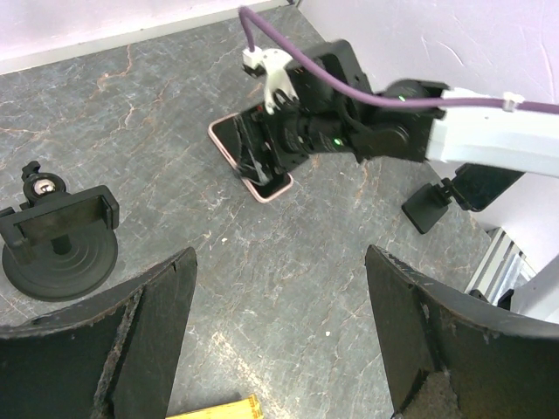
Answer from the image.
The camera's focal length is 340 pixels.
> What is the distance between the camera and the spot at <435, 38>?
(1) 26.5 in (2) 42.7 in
1
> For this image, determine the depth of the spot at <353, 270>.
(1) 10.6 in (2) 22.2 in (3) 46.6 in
2
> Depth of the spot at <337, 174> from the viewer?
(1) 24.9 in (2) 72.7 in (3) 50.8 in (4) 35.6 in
1
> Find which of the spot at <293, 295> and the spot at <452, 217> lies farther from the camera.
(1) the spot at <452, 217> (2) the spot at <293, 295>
1
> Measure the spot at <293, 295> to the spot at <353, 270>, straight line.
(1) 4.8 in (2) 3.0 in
1
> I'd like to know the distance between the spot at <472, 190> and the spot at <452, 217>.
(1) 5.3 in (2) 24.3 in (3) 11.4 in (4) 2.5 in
1
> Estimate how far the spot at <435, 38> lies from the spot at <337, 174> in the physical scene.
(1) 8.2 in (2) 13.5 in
2
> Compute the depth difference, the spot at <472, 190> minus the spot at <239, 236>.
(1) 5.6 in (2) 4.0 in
2
